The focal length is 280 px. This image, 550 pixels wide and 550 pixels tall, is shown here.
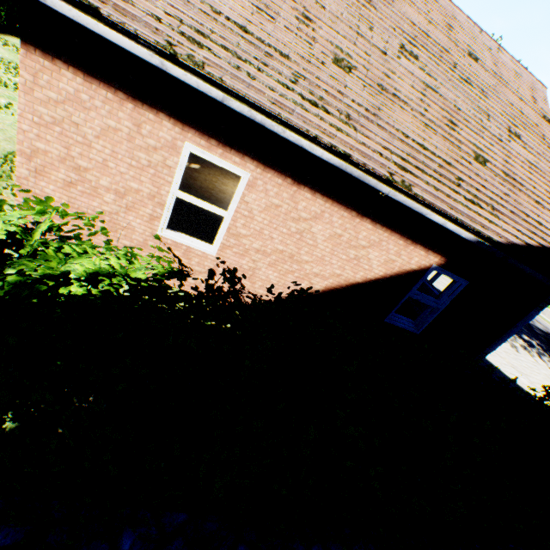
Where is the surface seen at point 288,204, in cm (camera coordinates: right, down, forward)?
(22, -118, 463)

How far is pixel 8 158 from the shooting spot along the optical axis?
6.24 meters

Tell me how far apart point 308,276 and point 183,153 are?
9.93 feet

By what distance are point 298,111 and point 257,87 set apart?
636 millimetres

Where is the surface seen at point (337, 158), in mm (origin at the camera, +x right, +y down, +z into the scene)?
(938, -1753, 4141)

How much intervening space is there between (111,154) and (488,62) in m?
9.45

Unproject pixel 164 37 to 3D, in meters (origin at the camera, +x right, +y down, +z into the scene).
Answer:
(-1.33, -2.86, 3.31)

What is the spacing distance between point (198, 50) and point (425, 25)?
19.8 feet

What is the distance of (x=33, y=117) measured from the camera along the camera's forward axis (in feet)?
12.2

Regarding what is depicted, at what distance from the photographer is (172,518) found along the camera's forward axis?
104 inches

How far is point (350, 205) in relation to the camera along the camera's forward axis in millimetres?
4715

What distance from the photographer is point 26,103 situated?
12.0 ft

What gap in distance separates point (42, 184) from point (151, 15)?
9.30 ft

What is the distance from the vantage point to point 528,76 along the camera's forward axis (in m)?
8.17

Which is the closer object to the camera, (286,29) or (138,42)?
(138,42)

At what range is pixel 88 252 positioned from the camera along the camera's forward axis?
2367mm

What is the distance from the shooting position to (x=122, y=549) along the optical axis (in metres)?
2.33

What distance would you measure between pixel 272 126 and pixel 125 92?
6.62ft

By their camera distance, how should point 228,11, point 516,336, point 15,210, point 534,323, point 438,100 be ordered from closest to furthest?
point 15,210
point 228,11
point 438,100
point 516,336
point 534,323

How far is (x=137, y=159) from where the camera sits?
13.4 ft

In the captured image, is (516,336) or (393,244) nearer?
(393,244)

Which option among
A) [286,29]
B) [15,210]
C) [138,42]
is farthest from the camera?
[286,29]

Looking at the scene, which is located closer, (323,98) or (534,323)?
(323,98)
